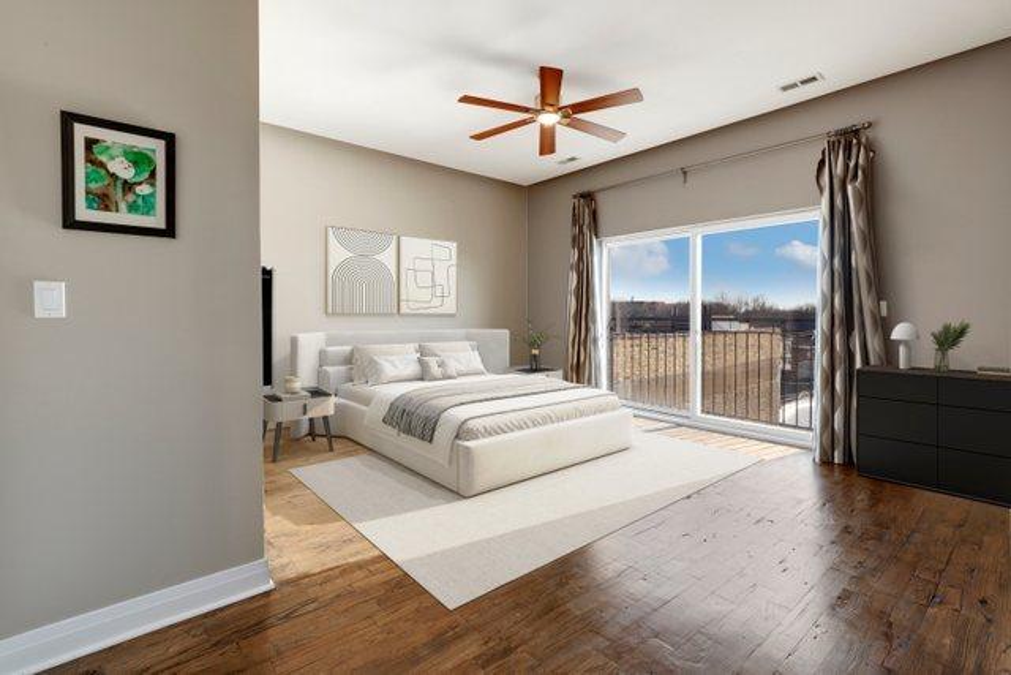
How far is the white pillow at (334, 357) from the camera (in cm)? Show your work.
Endpoints: (319, 356), (352, 355)
Physical size ≈ 32.6 cm
Size in the image = sqrt((352 - 319)^2 + (356 - 355)^2) = 33 px
Focal length ≈ 490 px
Distance = focal length * physical size / size in the image = 490 * 32.6 / 33 = 484.1 cm
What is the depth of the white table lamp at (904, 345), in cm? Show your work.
Endpoints: (907, 321), (899, 368)
Physical size ≈ 34.0 cm
Size in the image = sqrt((907 - 899)^2 + (368 - 321)^2) = 48 px
Distance = focal length * physical size / size in the image = 490 * 34.0 / 48 = 347.1 cm
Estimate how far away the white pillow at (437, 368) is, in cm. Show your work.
Endpoints: (420, 368), (456, 369)
Physical size ≈ 35.7 cm
Size in the image = sqrt((456 - 420)^2 + (369 - 368)^2) = 36 px
Distance = focal length * physical size / size in the image = 490 * 35.7 / 36 = 485.9 cm
